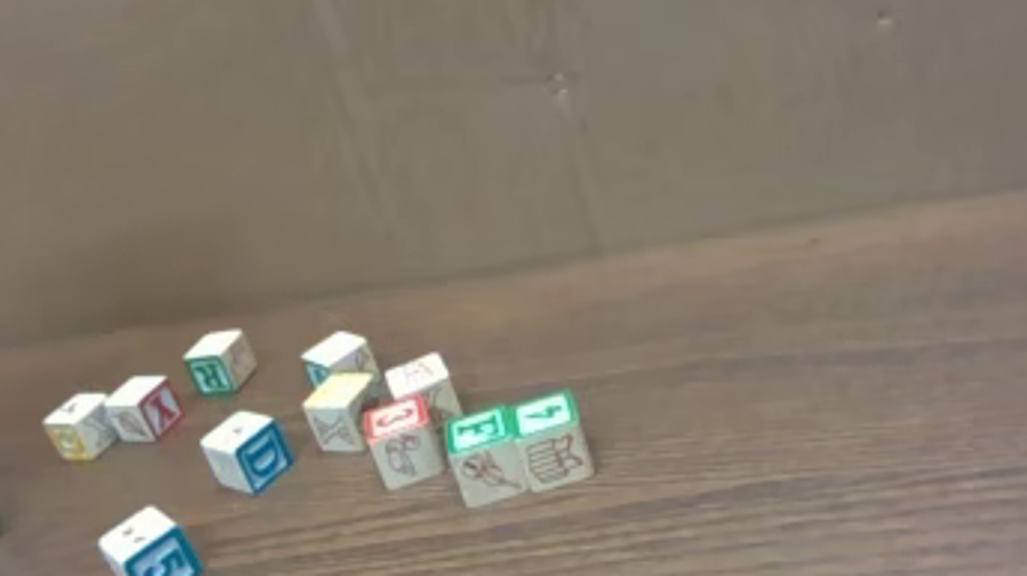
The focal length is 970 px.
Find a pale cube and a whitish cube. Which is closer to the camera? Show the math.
Pale cube: at (246, 449), depth ≈ 50.4 cm
Whitish cube: at (485, 461), depth ≈ 43.3 cm
Compare the depths: 43.3 < 50.4
Closer: whitish cube
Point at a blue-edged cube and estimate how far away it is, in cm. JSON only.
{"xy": [147, 547], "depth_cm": 44.0}
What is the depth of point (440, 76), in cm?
63.2
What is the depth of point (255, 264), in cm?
75.0
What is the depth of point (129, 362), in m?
0.740
